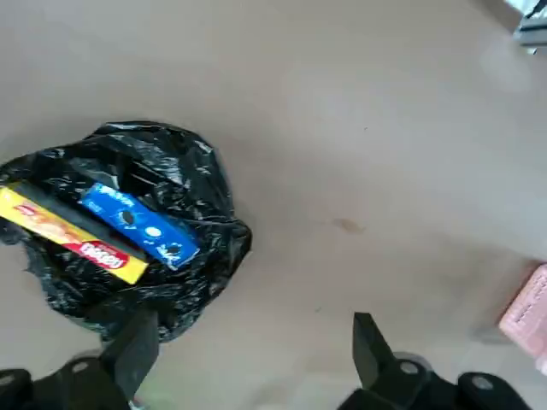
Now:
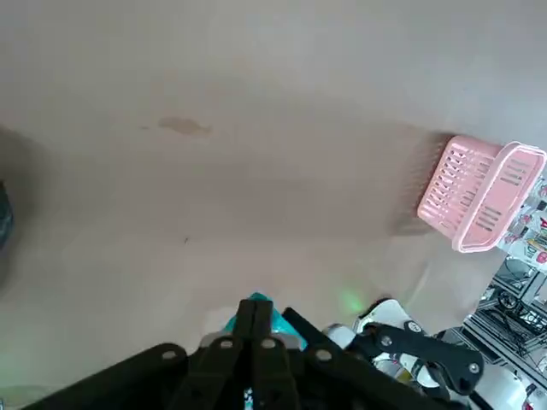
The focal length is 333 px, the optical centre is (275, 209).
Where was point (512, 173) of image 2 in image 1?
out of view
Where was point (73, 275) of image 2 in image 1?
[235, 319]
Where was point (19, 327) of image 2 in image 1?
[186, 351]
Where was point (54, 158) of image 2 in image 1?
[263, 234]
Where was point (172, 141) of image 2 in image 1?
[337, 235]
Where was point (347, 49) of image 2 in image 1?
[472, 188]
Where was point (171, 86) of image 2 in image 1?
[350, 198]
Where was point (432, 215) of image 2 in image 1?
[514, 331]
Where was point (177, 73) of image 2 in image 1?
[357, 191]
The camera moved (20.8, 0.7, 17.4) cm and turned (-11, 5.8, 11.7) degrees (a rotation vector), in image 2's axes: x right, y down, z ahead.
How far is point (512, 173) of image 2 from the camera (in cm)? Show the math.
Match in image 1: out of view, so can't triangulate
Depth by eye ≈ 81.4 cm
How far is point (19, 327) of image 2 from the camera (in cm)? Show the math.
Match in image 1: (186, 351)
Lens distortion: small
Without the rotation = (186, 351) rotated by (11, -5.8, -11.7) degrees = (180, 301)
Shift in x = 180 − 19 = 161 px
Pixels from centre = 180 − 275 = -95 px
Depth = (focal length × move right − pixels from centre × move ahead) ÷ shift = (333 × 20.8 − (-95) × 17.4) ÷ 161 = (6926.4 − (-1653)) ÷ 161 = 8579.4 ÷ 161 = 53.3 cm
